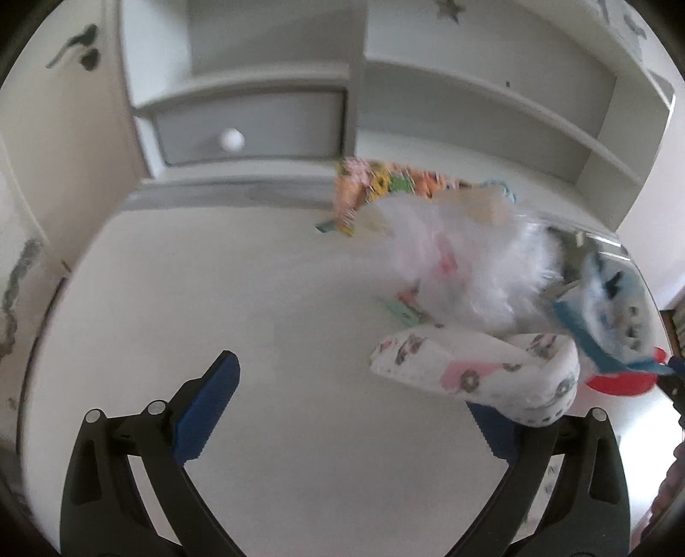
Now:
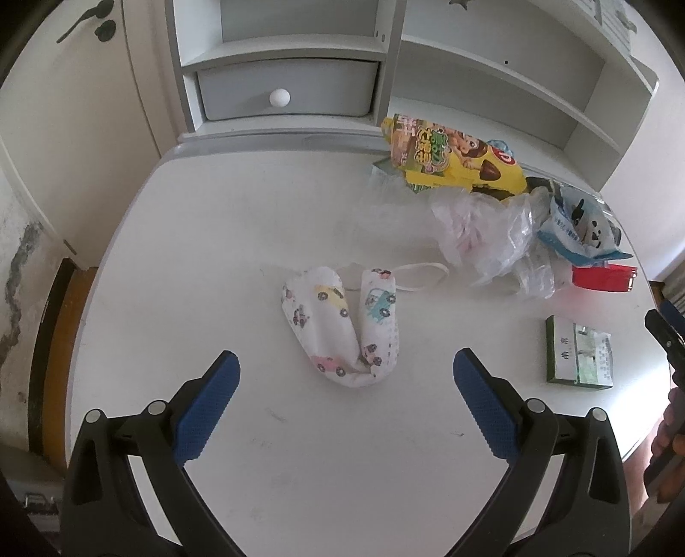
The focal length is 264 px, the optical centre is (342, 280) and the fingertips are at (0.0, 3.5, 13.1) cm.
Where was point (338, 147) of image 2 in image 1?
[291, 200]
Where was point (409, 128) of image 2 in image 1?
[359, 174]
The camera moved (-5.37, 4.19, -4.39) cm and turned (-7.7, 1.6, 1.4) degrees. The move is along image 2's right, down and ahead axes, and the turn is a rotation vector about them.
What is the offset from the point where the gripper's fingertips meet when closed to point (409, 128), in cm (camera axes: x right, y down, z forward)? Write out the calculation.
Match in image 1: (359, 174)
Lens distortion: too large to triangulate
Estimated depth ≈ 20.6 cm
Right of the camera ≈ 6.1 cm
Down from the camera ≈ -13.9 cm
From the fingertips = (right, down, depth) - fingertips = (6.1, -13.9, 20.6) - (0.0, 3.5, 13.1) = (6.1, -17.4, 7.5) cm
Would the fingertips close on that exact spot? no
